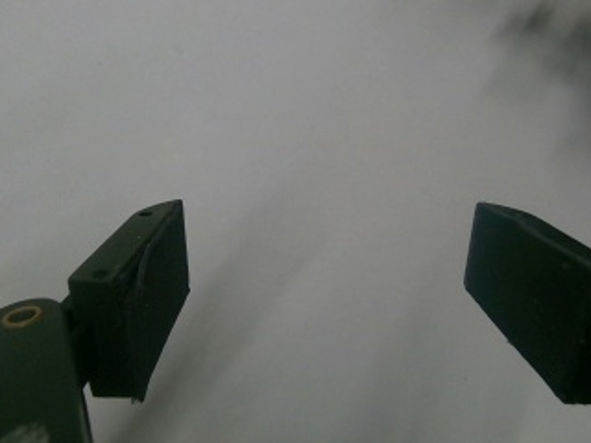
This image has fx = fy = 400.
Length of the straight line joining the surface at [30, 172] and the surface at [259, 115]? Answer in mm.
93 millimeters

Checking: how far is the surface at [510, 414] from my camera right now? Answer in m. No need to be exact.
0.16 meters

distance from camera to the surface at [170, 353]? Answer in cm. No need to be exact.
13 centimeters

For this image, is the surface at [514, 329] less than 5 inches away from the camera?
yes

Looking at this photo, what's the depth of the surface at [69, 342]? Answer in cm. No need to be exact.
6 centimeters

